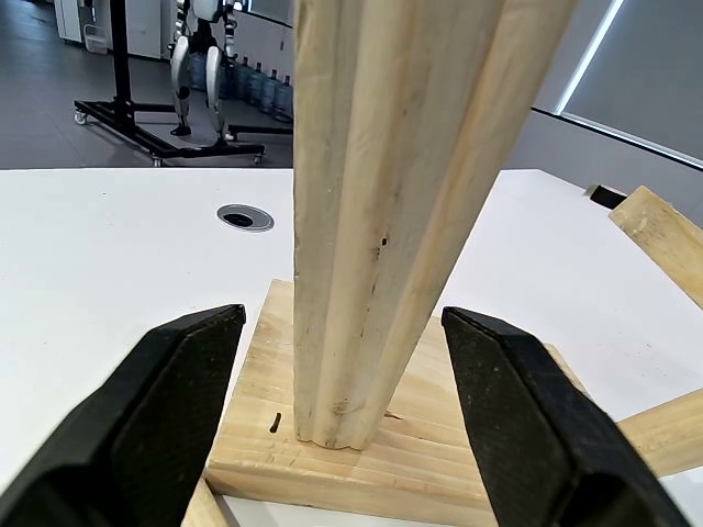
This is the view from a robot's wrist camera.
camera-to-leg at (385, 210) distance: 7cm
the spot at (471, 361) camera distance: 8cm
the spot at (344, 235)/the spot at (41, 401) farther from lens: The spot at (41, 401)
